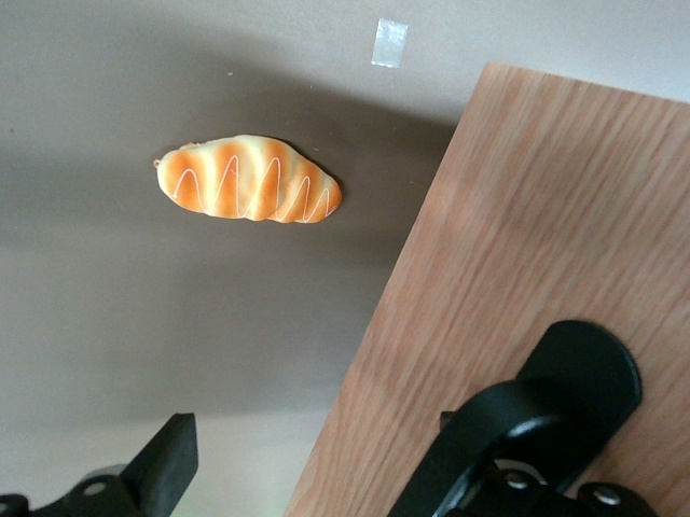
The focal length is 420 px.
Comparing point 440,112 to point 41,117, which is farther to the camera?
point 440,112

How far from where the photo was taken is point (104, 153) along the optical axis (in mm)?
284

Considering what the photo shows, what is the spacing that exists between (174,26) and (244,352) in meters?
0.282

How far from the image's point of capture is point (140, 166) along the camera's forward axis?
0.296 m

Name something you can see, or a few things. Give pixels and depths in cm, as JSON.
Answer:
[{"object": "bread roll", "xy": [249, 178], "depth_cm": 29.0}]

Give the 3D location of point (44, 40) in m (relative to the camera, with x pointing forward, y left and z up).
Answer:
(0.244, 0.178, 0.132)

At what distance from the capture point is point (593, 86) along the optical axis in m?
0.133

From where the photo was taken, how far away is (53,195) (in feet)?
0.938

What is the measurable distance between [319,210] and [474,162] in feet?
0.577

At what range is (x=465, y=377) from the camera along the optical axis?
6.20 inches

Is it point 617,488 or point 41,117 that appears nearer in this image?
point 617,488

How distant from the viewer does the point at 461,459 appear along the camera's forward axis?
0.391 ft

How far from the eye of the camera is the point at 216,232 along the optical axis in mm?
341

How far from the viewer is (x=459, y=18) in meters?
0.324

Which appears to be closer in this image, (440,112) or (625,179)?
(625,179)

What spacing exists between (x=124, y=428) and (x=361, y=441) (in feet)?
1.032

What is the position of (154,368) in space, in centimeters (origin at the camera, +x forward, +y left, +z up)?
(38.7, 18.0, -9.7)

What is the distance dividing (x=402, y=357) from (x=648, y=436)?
0.098 m
